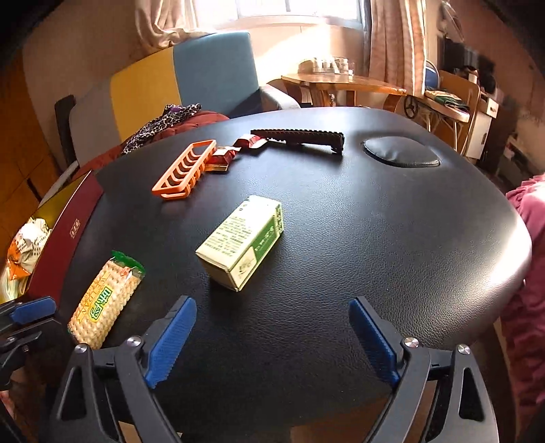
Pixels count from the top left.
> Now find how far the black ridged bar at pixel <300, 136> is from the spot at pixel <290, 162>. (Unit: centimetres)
Around 5.8 cm
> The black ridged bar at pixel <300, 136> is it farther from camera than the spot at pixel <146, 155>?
Nope
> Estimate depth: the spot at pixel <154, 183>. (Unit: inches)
Around 11.6 in
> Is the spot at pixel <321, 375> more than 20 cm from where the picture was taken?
Nope
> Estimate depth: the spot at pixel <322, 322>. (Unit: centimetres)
Around 13.3 cm
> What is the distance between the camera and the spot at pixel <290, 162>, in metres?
Around 0.278 m
